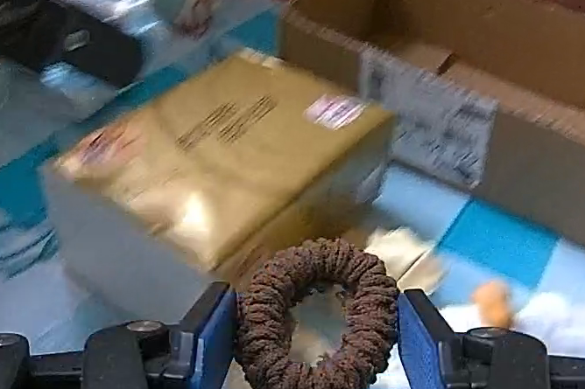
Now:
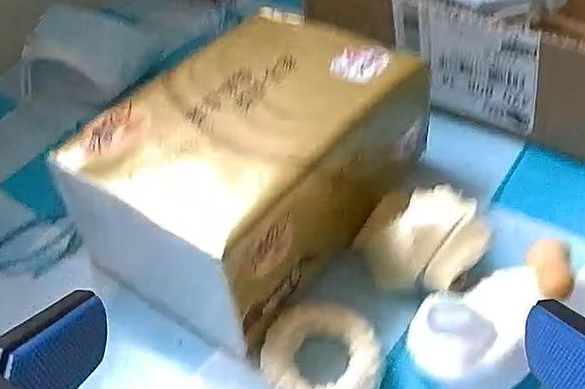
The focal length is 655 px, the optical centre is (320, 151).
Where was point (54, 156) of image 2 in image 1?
[50, 165]
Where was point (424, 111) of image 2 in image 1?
[384, 160]
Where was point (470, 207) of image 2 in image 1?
[425, 249]
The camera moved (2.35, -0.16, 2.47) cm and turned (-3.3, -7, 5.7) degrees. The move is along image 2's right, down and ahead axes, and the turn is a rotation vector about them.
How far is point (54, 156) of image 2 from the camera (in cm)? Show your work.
In image 1: (50, 165)
Lens distortion: too large to triangulate
Estimated depth: about 23.8 cm
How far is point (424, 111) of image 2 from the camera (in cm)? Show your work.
In image 1: (384, 160)
Lens distortion: small
Without the rotation = (384, 160) rotated by (3.3, 7, -5.7) degrees = (465, 111)
Disparity in x = 465 - 424 = 41 px
Pixels from centre = 465 - 320 = 145 px
Depth = (focal length * move right - pixels from centre * move ahead) / disparity = (655 * 2.35 - 145 * 2.47) / 41 = (1539.25 - 358.15) / 41 = 1181.1 / 41 = 28.8 cm
